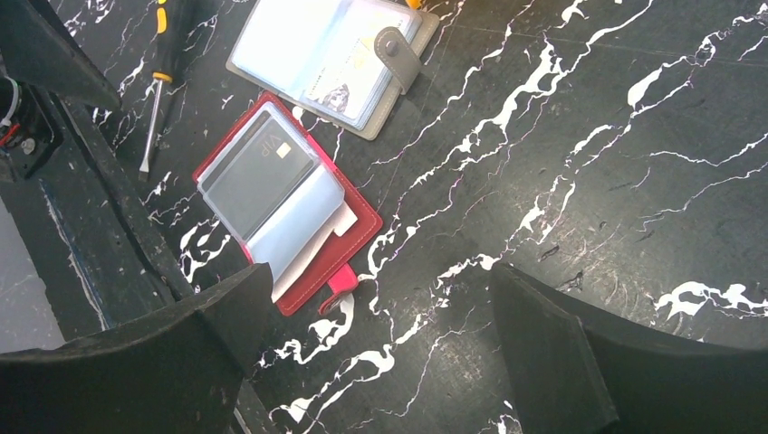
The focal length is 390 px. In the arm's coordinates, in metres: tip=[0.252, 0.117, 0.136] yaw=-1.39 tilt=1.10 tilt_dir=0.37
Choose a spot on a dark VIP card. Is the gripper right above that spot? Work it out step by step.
Dark VIP card: at (264, 166)
Where the gripper would land: (436, 279)
Error right in the picture ≈ -0.129 m
Error up in the picture ≈ 0.091 m
Picture right, in the arm's axes = (cos(yaw), sin(yaw)) = (cos(-1.39), sin(-1.39)) = (0.180, -0.984)
Picture up, in the arm's axes = (-sin(yaw), cos(yaw)) = (0.984, 0.180)
Move = error right * picture right + error up * picture up = -0.129 * (0.180, -0.984) + 0.091 * (0.984, 0.180) = (0.066, 0.143) m
Goal = tip + move = (0.252, 0.117) + (0.066, 0.143) = (0.318, 0.260) m
Length of the move = sqrt(0.066^2 + 0.143^2) = 0.157 m
Lined up (within 0.02 m)? 0.157 >= 0.02, so no
